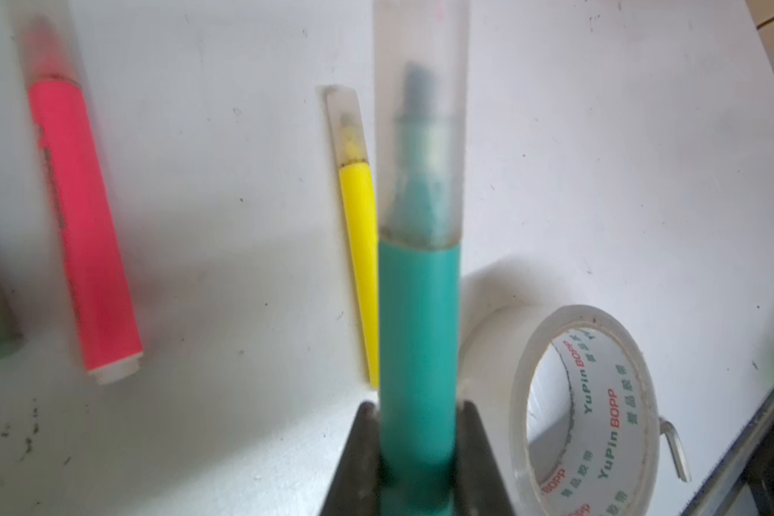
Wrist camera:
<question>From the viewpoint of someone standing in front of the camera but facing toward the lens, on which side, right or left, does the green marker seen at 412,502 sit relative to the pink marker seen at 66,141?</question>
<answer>Left</answer>
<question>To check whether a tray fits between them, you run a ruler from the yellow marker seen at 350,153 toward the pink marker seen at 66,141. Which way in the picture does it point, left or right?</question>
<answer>Left</answer>
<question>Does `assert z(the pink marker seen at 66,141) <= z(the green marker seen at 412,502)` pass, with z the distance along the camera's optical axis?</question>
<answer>No</answer>
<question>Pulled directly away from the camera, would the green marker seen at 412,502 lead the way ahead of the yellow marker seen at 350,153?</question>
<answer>No</answer>
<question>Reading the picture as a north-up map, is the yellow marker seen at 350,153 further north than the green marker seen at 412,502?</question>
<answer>Yes</answer>
